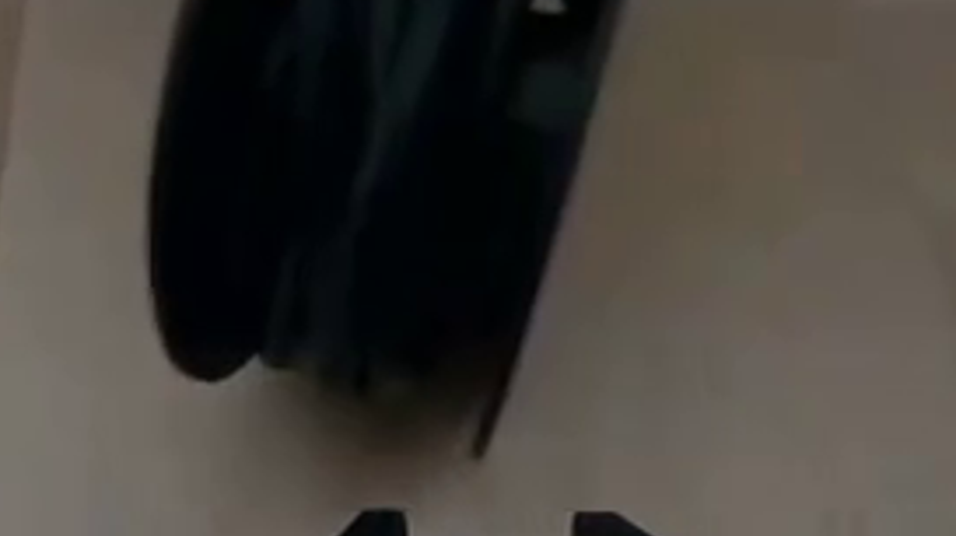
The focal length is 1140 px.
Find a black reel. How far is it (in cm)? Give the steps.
Position in the image: (393, 36)
Edge pixels: (186, 5), (586, 121)
Apparent span = √((586 - 186)² + (121 - 5)²) = 416 px
Actual span ≈ 3.7 cm
Depth = focal length × actual span / apparent span = 1140 × 3.7 / 416 = 10.1 cm
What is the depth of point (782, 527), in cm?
13.7
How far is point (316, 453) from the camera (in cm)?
14.0
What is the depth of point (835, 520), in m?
0.137
